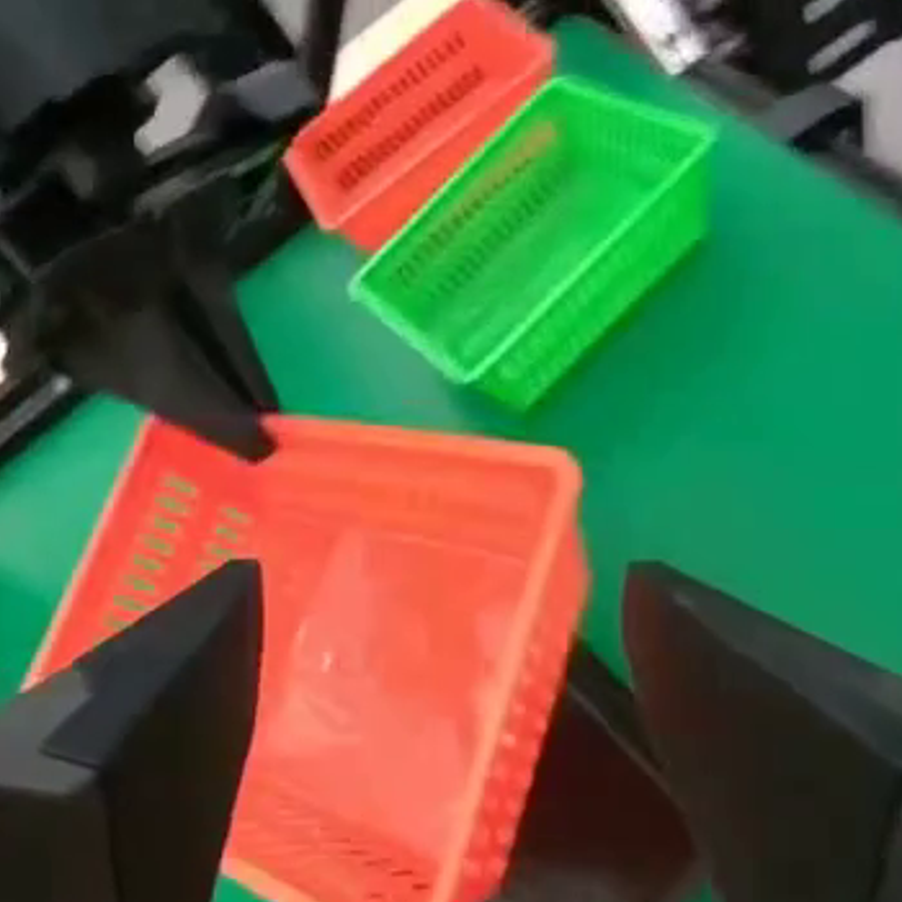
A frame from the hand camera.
the green basket near column 563, row 220 left or right of hand: Right.
camera-to-orange basket near column 403, row 524 distance: 0.268 m.
the green basket near column 563, row 220 forward offset from the gripper tips along the gripper's axis: 0.370 m.
